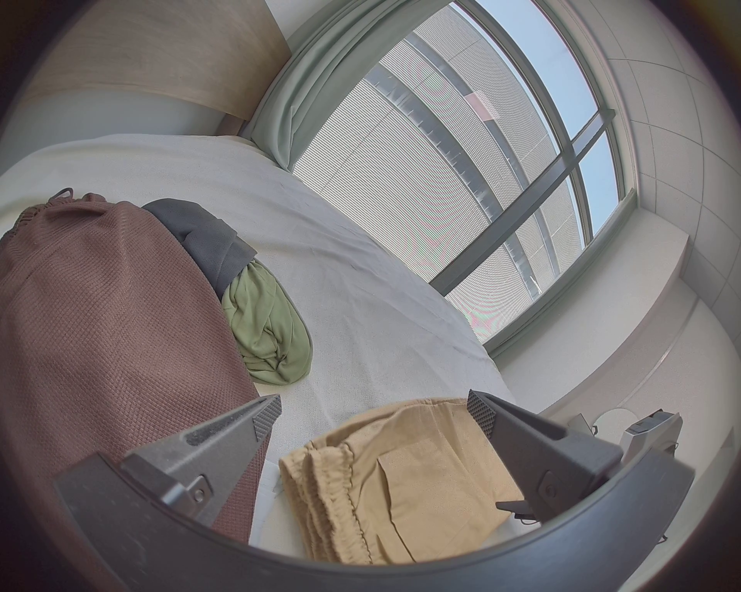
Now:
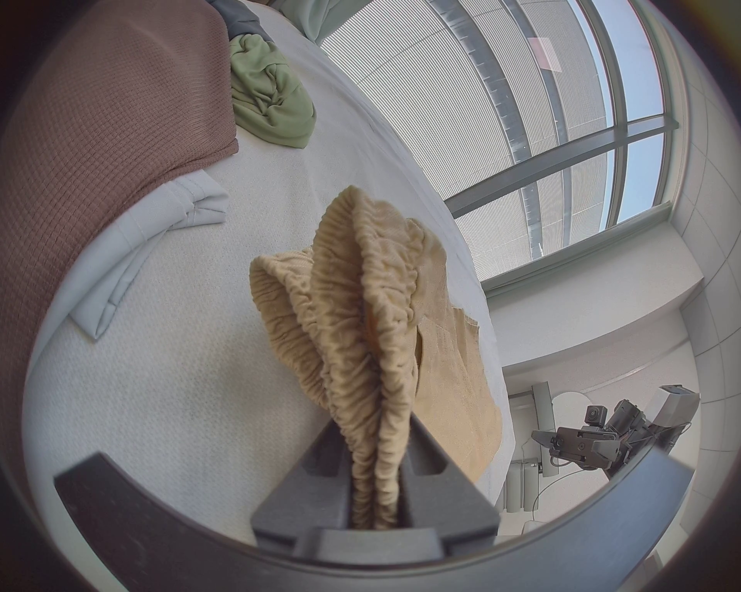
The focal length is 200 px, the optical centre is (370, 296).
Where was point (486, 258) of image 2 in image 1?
[487, 316]
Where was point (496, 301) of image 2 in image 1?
[509, 355]
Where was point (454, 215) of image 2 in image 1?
[447, 291]
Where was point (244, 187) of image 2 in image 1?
[285, 446]
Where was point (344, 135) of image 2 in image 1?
[334, 311]
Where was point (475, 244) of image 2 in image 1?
[473, 308]
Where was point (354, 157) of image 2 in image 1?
[346, 335]
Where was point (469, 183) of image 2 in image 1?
[453, 256]
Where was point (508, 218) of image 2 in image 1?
[497, 275]
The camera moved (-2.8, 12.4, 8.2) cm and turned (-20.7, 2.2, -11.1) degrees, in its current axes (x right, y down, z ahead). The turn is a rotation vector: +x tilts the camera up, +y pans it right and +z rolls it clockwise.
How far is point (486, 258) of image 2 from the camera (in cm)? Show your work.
In image 1: (487, 316)
Lens distortion: too large to triangulate
Depth by eye ≈ 169.8 cm
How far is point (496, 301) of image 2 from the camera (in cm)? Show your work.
In image 1: (509, 355)
Lens distortion: too large to triangulate
Depth by eye ≈ 188.8 cm
